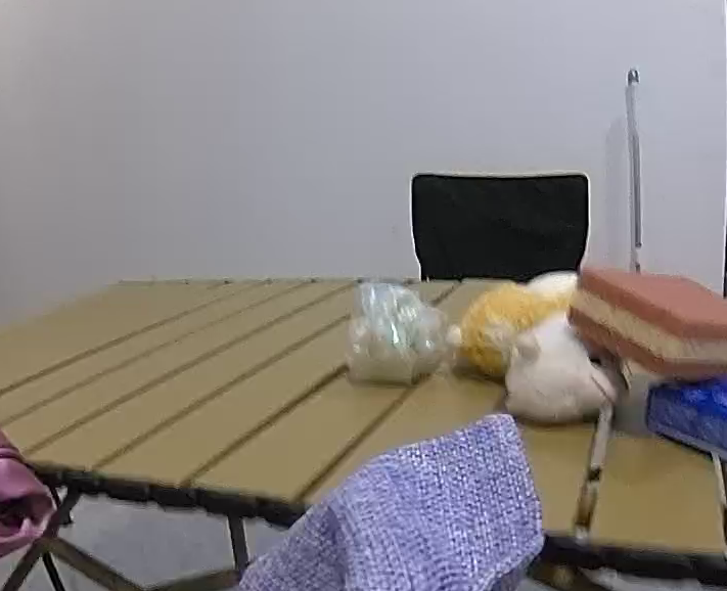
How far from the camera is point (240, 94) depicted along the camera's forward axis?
2199 mm

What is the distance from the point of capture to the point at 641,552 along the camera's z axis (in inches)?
10.00

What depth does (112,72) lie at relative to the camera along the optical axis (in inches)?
92.52

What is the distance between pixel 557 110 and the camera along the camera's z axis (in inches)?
74.39

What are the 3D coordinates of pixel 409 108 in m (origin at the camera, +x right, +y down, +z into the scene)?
(0.118, -0.511, 2.027)

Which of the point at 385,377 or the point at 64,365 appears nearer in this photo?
the point at 385,377

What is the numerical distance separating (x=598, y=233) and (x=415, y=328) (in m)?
1.55

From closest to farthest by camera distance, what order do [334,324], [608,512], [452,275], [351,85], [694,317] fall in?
1. [608,512]
2. [694,317]
3. [334,324]
4. [452,275]
5. [351,85]

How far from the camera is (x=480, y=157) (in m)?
1.98

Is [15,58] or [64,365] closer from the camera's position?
[64,365]

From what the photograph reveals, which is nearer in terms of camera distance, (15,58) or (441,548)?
(441,548)

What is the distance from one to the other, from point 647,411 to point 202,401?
0.27 m

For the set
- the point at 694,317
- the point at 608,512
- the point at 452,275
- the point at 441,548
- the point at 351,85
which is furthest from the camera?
the point at 351,85

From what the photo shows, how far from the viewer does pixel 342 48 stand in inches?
81.31

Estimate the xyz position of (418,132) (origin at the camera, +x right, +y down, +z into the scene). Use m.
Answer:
(0.143, -0.445, 2.030)

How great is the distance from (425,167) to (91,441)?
5.642 feet

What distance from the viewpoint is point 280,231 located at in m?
2.22

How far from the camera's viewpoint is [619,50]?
1804 mm

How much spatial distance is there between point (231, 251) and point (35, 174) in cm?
87.9

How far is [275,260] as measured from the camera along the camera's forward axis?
2248 millimetres

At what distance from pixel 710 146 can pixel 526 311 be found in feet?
5.18

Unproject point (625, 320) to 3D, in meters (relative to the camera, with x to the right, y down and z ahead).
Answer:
(0.125, 0.010, 0.351)

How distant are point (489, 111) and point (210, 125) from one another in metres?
0.84
